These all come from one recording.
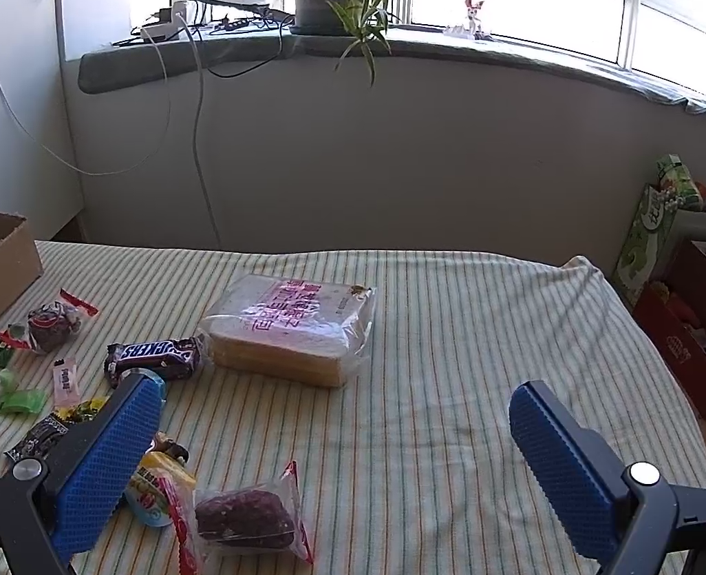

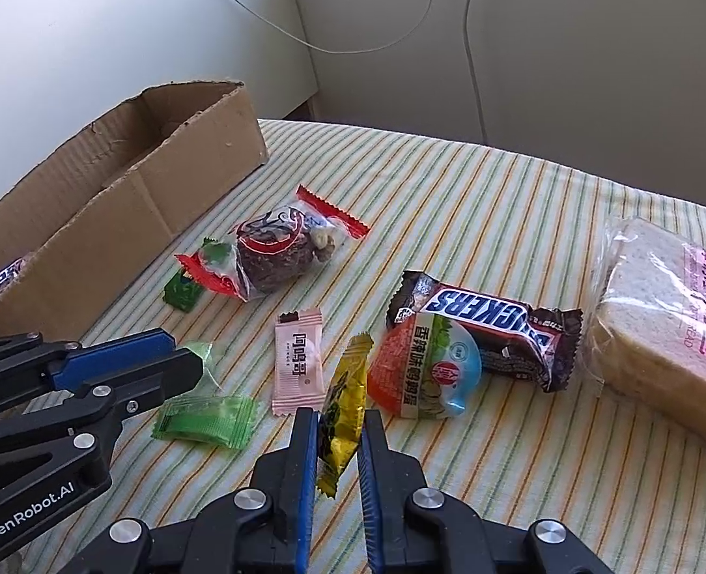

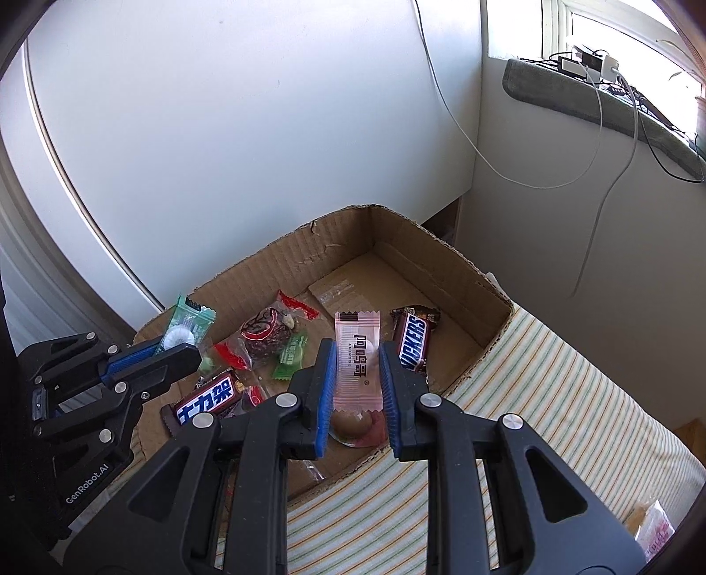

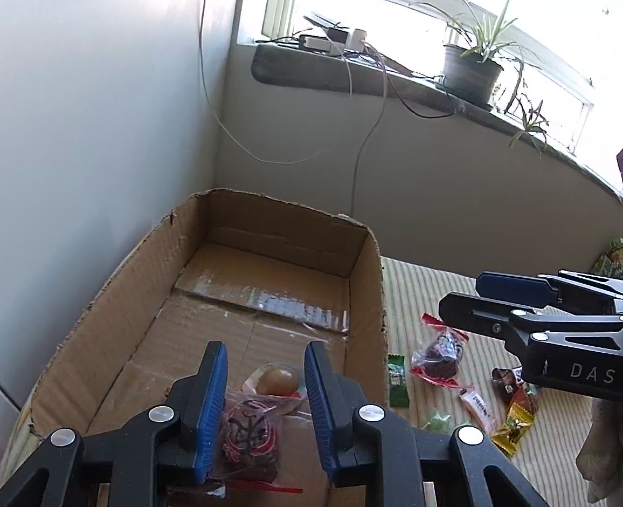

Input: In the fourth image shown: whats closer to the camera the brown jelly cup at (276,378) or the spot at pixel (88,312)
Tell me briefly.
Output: The spot at pixel (88,312).
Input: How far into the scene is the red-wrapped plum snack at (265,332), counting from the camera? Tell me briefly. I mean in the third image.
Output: Close to 19.2 centimeters.
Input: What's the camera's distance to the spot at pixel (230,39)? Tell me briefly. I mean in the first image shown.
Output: It's about 57.8 centimeters away.
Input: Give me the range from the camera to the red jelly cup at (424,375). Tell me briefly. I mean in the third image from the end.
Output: 13.8 centimeters, roughly.
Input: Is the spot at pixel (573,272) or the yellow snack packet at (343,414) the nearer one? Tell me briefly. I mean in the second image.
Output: Should be the yellow snack packet at (343,414).
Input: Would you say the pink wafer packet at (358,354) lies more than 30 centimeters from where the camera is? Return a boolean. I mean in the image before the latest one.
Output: False
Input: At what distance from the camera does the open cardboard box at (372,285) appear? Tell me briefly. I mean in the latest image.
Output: About 25.3 centimeters from the camera.
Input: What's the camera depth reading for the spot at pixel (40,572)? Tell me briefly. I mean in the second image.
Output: Close to 10.4 centimeters.
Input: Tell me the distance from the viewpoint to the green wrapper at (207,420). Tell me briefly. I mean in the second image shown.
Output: The camera is 15.0 centimeters from the green wrapper at (207,420).
